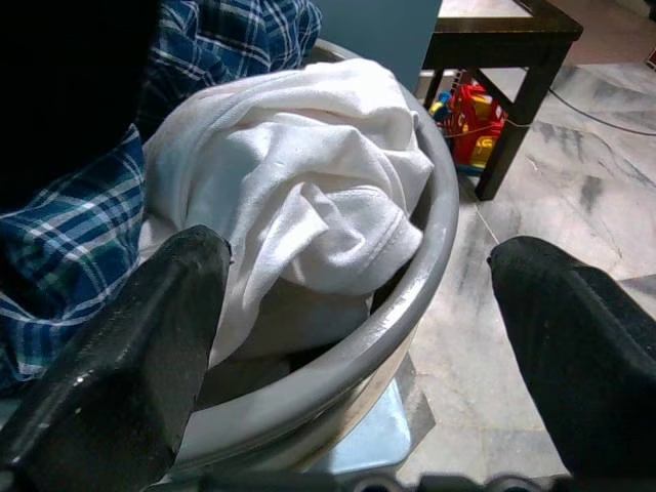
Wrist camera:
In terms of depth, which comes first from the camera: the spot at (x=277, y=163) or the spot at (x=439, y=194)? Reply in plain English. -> Checking the spot at (x=277, y=163) against the spot at (x=439, y=194), the one with less depth is the spot at (x=277, y=163).
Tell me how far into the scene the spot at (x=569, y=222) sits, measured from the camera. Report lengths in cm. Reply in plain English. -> The depth of the spot at (x=569, y=222) is 101.3 cm.
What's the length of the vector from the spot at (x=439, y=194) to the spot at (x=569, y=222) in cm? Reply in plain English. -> The spot at (x=569, y=222) lies at a distance from the spot at (x=439, y=194) of about 96.8 cm.
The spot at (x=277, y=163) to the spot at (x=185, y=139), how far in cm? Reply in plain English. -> The actual distance between the spot at (x=277, y=163) and the spot at (x=185, y=139) is close to 3.9 cm.
